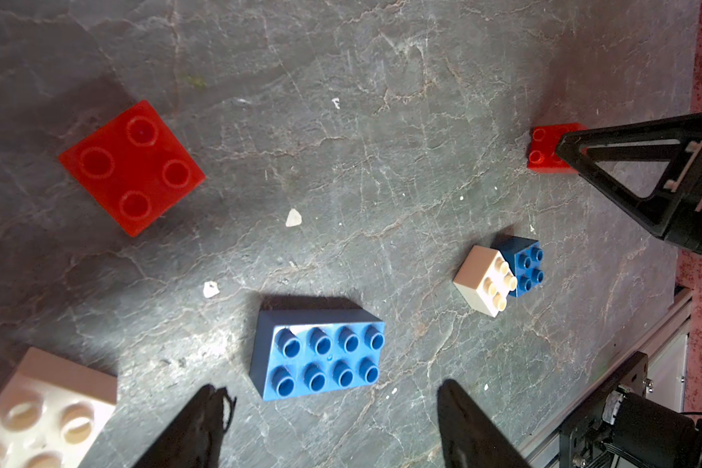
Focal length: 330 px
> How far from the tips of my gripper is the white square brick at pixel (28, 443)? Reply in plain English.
The white square brick at pixel (28, 443) sits 0.095 m from the gripper's fingertips.
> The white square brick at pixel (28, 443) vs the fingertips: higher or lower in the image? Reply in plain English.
The white square brick at pixel (28, 443) is lower in the image.
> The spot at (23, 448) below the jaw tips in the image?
Yes.
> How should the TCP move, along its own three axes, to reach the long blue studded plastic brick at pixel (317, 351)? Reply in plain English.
Measured from the fingertips in the tool frame, the long blue studded plastic brick at pixel (317, 351) lies 0.005 m left, 0.035 m down and 0.048 m forward.
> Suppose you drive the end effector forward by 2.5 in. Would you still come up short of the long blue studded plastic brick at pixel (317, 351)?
No
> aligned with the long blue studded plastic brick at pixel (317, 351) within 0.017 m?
No
